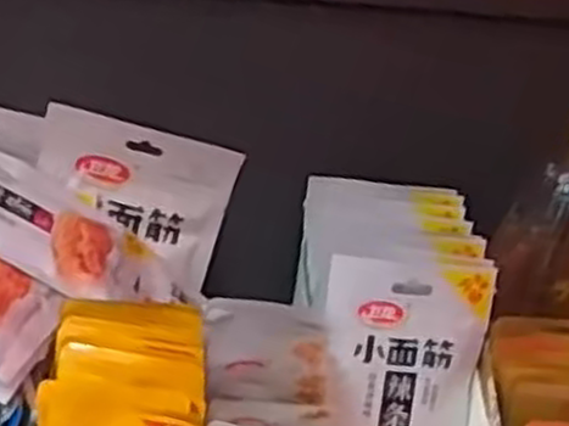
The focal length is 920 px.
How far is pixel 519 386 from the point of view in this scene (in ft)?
1.766

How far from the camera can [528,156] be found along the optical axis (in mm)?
596

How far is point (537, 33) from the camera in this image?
0.601 metres

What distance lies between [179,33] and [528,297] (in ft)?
0.992

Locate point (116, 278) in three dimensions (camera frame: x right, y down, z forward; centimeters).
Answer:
(-10.6, 4.1, 57.5)

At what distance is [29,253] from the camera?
54.2cm

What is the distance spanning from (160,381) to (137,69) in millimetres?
285

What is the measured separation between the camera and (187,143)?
0.624 metres

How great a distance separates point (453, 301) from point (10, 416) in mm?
266

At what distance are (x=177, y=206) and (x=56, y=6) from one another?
0.532ft

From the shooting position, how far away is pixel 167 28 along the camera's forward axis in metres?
0.665

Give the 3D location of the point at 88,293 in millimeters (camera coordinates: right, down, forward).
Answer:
(-118, 49, 547)

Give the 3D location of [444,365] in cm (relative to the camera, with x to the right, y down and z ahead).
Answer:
(9.8, 9.4, 56.3)

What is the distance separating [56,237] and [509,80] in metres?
0.304

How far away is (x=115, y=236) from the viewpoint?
60.4cm

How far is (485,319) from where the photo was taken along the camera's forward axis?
1.844 ft

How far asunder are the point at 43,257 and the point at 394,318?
21.3 cm

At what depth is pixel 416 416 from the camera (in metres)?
0.565
